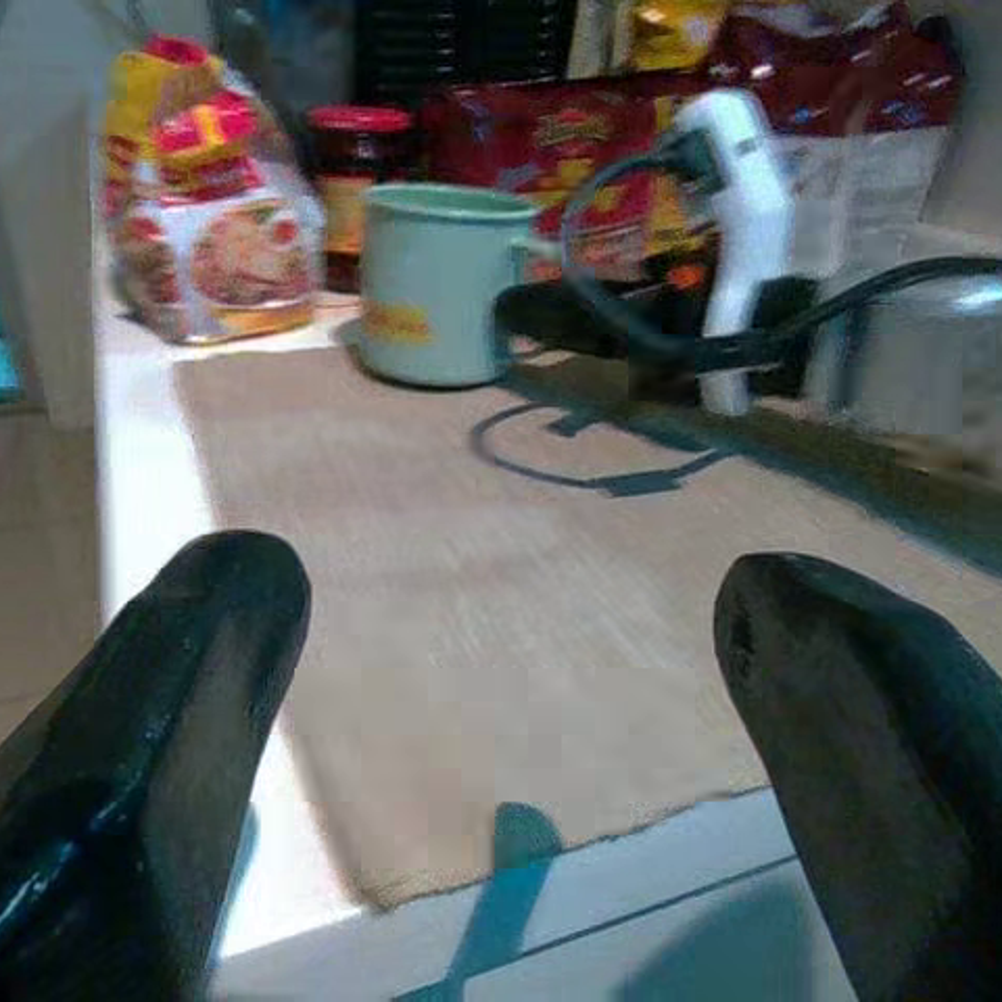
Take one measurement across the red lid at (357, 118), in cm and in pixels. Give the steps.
Real span ≈ 6.1 cm
Opposite edges: (307, 116), (410, 121)
Span in pixels = √((410 − 307)² + (121 − 116)²) = 103 px
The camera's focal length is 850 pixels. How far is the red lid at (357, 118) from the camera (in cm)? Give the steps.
Depth = focal length × real span / span in pixels = 850 × 6.1 / 103 = 50.3 cm
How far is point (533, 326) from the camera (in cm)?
36.8
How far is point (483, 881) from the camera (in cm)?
18.0
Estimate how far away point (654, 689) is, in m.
0.23
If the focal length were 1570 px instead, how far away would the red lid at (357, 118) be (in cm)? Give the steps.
Depth = focal length × real span / span in pixels = 1570 × 6.1 / 103 = 93.0 cm
